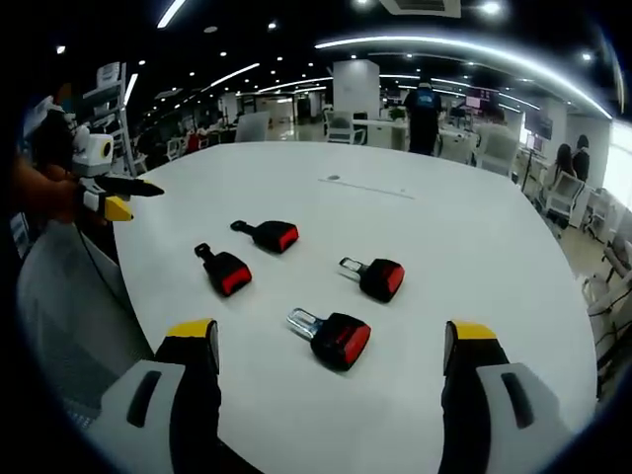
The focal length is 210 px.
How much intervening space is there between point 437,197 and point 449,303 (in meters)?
0.367

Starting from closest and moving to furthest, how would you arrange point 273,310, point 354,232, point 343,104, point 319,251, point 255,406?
point 255,406 < point 273,310 < point 319,251 < point 354,232 < point 343,104

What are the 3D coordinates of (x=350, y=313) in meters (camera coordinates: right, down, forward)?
(0.033, 0.097, 0.235)

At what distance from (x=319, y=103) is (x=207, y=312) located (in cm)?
672.4

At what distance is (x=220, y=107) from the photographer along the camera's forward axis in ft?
17.120

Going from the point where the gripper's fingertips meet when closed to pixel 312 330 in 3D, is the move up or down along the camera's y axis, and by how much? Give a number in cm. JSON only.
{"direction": "down", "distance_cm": 4.5}

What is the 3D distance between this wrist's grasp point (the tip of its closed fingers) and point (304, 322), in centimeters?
11.0

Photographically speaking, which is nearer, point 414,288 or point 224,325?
point 224,325

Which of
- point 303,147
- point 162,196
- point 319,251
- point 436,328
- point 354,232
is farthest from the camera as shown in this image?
point 303,147

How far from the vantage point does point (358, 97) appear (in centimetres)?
465.8

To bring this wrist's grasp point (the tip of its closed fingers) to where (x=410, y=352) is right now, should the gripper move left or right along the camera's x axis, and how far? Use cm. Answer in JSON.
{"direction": "right", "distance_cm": 9.0}

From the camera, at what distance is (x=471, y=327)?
0.060 meters

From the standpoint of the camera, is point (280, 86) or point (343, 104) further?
point (280, 86)

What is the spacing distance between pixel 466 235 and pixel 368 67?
5952 mm

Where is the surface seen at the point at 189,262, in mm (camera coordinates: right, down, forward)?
(-244, 54, 324)

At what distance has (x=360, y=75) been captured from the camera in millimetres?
4362

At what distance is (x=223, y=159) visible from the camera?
42.85 inches

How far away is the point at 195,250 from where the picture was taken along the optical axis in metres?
0.346

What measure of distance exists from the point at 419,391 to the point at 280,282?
224 mm

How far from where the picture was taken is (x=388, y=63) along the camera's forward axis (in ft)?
13.936

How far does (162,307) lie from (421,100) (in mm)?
3123

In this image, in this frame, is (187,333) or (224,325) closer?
(187,333)

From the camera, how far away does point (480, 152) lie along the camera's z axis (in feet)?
6.129

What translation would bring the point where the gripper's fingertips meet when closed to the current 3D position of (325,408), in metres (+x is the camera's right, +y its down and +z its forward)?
(-0.001, 0.099, 0.015)

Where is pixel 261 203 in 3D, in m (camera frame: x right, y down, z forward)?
(-0.153, -0.073, 0.504)

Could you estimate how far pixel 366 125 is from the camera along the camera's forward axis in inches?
124.49

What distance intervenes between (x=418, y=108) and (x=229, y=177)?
2.637 metres
